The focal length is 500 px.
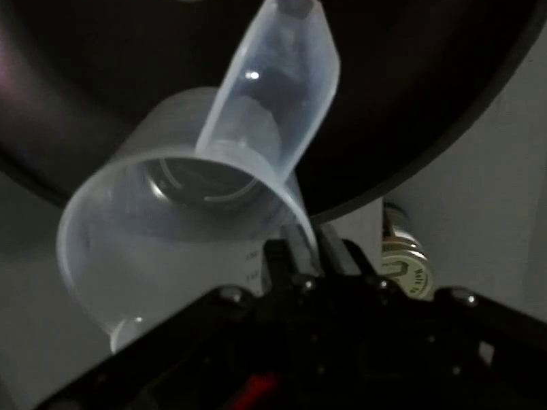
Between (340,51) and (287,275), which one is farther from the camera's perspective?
(340,51)

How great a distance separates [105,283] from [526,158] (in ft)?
1.516

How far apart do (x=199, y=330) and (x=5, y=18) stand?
0.799 feet

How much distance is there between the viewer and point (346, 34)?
0.276 m

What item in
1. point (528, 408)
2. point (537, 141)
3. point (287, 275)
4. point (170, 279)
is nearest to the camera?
point (528, 408)

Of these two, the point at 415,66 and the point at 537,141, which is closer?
the point at 415,66

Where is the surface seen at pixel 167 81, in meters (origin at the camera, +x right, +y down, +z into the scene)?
(-0.063, -0.073, 0.289)

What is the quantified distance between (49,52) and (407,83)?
20.1 cm

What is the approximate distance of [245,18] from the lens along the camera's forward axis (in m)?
0.274

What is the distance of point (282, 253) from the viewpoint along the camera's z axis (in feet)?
0.522

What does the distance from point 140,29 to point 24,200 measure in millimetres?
155

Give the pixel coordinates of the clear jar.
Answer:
(171,251)

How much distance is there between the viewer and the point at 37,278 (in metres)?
0.375

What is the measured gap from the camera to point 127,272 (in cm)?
19.5

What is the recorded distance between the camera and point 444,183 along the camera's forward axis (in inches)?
21.15

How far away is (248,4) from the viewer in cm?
27.0

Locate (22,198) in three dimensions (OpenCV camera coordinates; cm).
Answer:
(-17.9, -0.5, 33.8)

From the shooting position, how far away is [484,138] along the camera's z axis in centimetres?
51.4
